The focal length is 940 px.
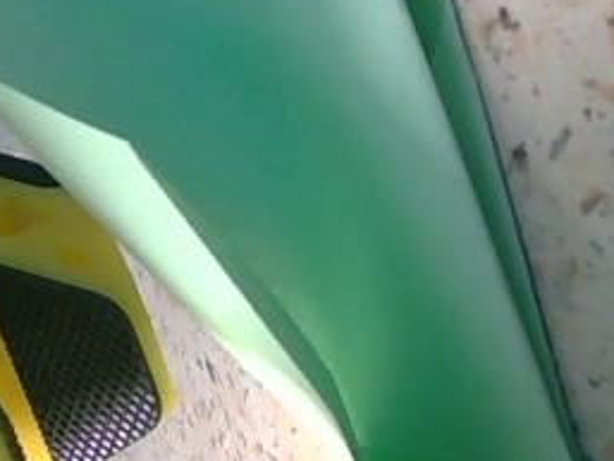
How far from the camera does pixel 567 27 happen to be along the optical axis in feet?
0.212

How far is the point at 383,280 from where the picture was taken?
0.302 feet

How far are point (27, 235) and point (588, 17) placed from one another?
0.076 meters

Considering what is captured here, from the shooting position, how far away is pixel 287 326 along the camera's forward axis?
97 millimetres

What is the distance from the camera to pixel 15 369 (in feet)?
0.372

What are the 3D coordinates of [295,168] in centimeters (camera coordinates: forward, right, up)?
(10.1, -0.1, 0.7)

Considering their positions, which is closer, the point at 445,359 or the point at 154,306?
the point at 445,359

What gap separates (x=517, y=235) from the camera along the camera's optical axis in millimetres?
76

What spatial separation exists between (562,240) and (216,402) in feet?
0.365

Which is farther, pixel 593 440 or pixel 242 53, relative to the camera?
pixel 242 53

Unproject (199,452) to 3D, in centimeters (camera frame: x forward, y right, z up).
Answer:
(19.2, -2.1, -4.5)

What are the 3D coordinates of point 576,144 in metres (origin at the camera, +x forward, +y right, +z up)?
(0.067, 0.020, 0.006)

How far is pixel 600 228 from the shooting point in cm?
6.7

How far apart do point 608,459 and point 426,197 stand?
0.026m

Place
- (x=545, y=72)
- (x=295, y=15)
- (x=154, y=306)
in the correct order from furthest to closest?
(x=154, y=306) > (x=295, y=15) > (x=545, y=72)

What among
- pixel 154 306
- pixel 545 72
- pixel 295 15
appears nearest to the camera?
pixel 545 72

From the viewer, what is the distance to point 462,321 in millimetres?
83

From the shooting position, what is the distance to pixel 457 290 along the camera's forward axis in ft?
0.269

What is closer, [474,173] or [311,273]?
[474,173]

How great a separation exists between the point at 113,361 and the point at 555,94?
6.0 centimetres

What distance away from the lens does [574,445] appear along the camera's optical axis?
0.250 feet

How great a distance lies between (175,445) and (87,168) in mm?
125

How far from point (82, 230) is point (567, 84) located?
0.226 feet
